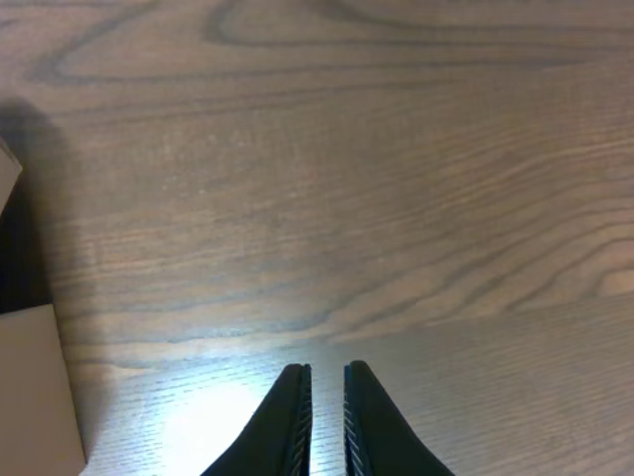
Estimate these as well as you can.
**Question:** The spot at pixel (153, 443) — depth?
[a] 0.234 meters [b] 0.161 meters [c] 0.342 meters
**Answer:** c

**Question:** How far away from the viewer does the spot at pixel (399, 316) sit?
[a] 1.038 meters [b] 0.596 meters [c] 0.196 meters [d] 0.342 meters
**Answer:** d

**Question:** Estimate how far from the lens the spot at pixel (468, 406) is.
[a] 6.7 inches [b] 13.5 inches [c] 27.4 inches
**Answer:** b

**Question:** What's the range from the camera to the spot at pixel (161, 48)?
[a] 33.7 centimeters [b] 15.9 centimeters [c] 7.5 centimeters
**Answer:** a

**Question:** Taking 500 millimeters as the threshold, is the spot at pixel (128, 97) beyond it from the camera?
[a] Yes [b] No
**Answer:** b

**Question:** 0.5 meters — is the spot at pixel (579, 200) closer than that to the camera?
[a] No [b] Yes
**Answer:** b

